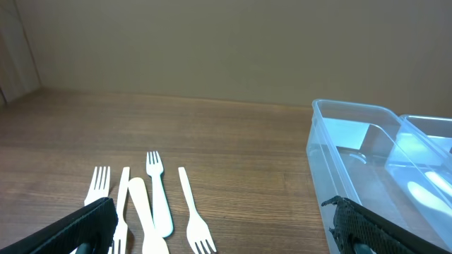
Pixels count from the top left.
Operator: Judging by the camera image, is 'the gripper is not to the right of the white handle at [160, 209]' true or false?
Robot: False
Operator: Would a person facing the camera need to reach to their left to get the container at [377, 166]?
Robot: Yes
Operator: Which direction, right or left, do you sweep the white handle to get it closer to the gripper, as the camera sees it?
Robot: Right
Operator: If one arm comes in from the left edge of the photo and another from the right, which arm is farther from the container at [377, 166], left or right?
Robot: Left
